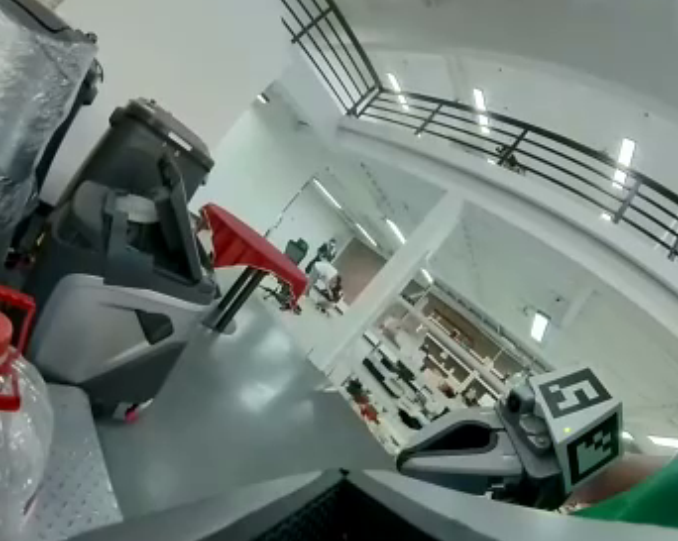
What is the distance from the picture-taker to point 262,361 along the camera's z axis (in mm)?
2368

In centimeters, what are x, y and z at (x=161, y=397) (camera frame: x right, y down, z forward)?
(-84.2, 56.8, 120.8)

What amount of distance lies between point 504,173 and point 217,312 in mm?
2964

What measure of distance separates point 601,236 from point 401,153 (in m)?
2.385

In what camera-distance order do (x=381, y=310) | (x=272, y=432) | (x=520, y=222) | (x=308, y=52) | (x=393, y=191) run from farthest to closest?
1. (x=393, y=191)
2. (x=308, y=52)
3. (x=381, y=310)
4. (x=520, y=222)
5. (x=272, y=432)

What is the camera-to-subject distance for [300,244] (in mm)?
5341

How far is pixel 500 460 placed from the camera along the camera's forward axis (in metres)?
0.195

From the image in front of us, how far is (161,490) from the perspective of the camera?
786 millimetres

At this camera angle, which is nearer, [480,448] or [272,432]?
[480,448]

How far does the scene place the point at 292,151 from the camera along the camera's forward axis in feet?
17.973

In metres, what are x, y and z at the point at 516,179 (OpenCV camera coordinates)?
(1.667, -0.918, 2.640)

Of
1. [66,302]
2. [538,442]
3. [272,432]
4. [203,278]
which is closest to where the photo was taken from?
[538,442]

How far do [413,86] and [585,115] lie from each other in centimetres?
417.3

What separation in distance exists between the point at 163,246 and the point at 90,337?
1.186ft

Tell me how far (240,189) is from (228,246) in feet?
12.033

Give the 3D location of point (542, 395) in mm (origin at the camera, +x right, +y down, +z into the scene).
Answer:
(178, 103, 216)

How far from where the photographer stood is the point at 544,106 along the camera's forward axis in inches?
185.98

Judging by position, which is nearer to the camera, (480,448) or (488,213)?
(480,448)

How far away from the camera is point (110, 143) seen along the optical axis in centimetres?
118.2

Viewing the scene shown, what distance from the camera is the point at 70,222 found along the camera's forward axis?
66.9 cm

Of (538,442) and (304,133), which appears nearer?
(538,442)

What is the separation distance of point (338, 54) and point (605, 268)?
4161mm

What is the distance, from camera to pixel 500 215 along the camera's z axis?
2.680 metres
